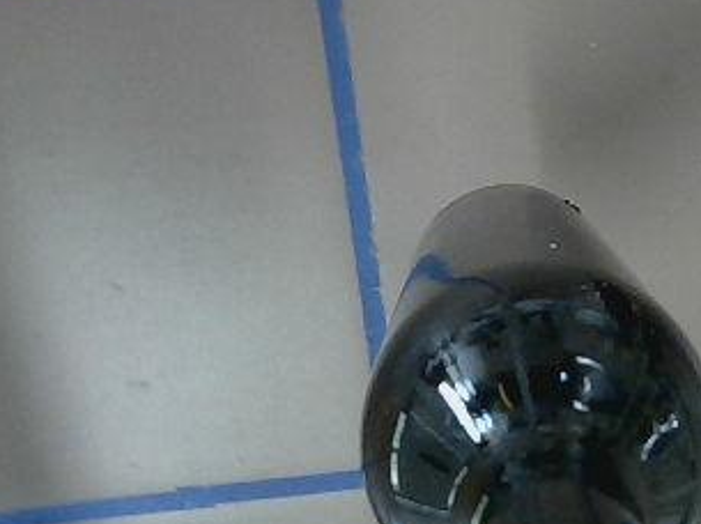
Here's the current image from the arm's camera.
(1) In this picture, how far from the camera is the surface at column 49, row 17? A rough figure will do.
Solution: Its depth is about 46 centimeters.
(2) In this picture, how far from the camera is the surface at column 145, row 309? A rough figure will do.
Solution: Its depth is about 49 centimeters.
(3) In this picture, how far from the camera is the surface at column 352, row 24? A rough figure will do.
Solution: Its depth is about 45 centimeters.
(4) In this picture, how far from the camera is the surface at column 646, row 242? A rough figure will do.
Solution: Its depth is about 46 centimeters.
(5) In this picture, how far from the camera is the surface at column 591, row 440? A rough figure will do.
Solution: Its depth is about 18 centimeters.
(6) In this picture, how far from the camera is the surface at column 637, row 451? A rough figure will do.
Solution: Its depth is about 18 centimeters.
